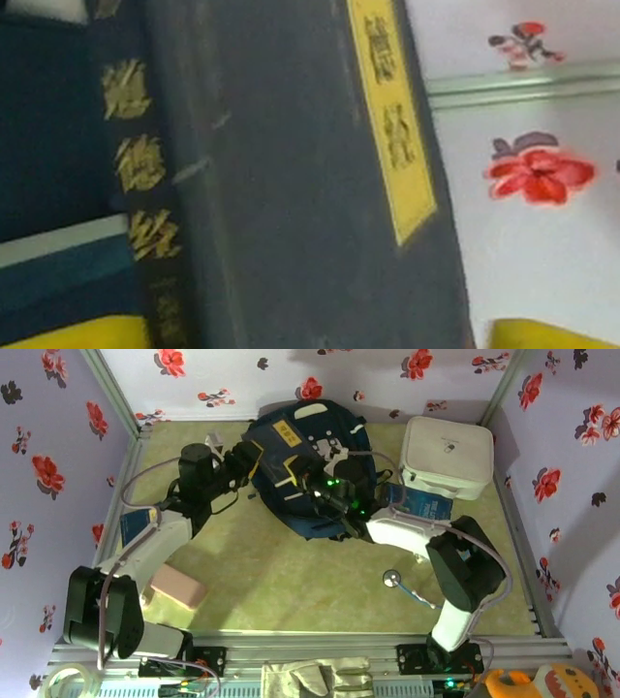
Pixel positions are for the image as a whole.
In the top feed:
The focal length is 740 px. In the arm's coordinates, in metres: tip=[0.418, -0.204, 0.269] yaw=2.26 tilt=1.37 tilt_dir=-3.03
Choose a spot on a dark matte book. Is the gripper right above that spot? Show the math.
Dark matte book: pixel (253, 155)
Where the gripper would land: (246, 311)
Offset right in the picture: about 0.001 m
Offset up in the picture: about 0.023 m
Picture right, in the arm's axes = (cos(yaw), sin(yaw)) = (cos(2.26), sin(2.26)) = (-0.636, 0.772)
Picture up, in the arm's axes = (-sin(yaw), cos(yaw)) = (-0.772, -0.636)
Move = offset right * picture right + offset up * picture up = 0.001 * (-0.636, 0.772) + 0.023 * (-0.772, -0.636) = (-0.018, -0.014) m
New position = tip + move = (0.418, -0.204) + (-0.018, -0.014) = (0.400, -0.218) m
Length of the move = sqrt((-0.018)^2 + (-0.014)^2) = 0.023 m
Lined up (within 0.02 m)? 0.023 >= 0.02, so no
